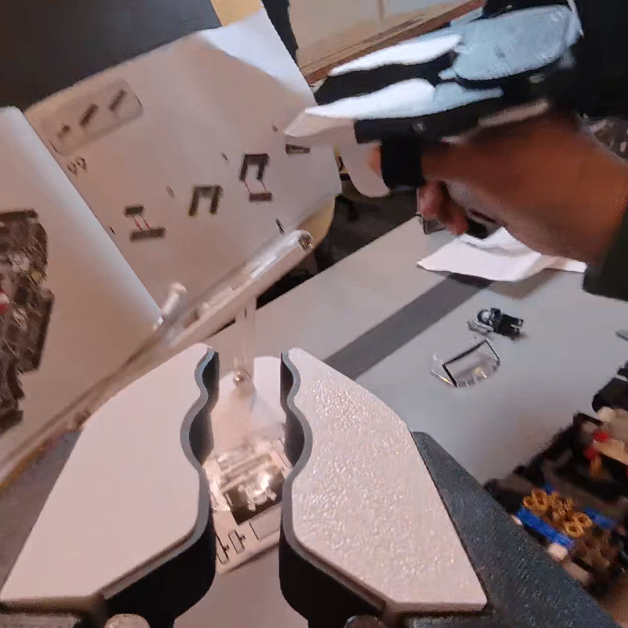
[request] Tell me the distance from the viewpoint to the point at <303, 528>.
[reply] Roughly 69 mm
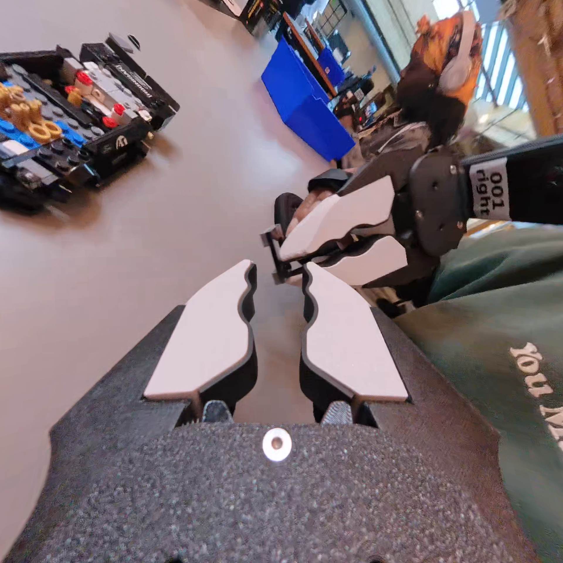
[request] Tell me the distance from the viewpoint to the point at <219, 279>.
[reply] Roughly 108 mm
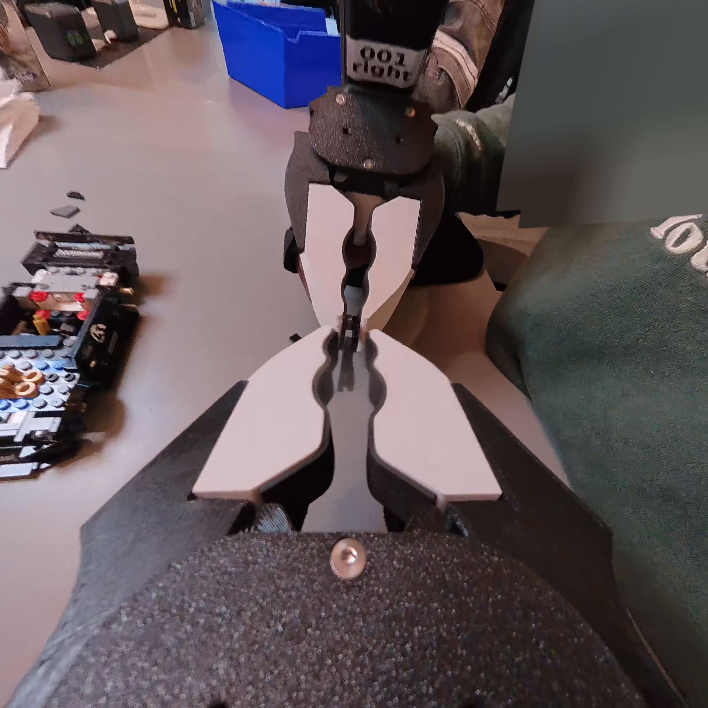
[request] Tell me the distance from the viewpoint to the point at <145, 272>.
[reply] Roughly 254 mm
